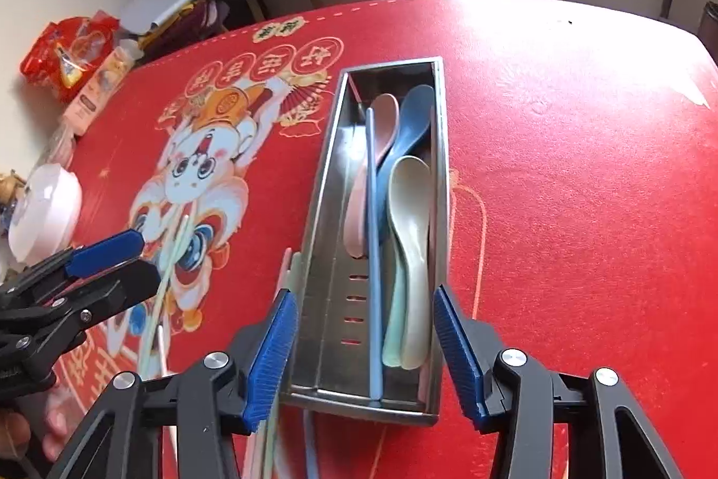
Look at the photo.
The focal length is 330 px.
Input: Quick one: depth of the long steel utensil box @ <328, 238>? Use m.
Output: Around 0.242m
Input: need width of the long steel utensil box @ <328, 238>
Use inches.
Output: Around 3.8in
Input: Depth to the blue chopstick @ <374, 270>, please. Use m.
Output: Around 0.225m
